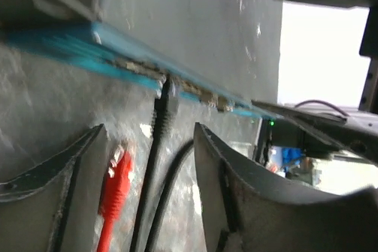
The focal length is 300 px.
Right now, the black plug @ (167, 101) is 18 millimetres from the gripper tips.
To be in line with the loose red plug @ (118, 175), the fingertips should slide 16 millimetres to the left.
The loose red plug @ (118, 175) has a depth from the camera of 157 millimetres.
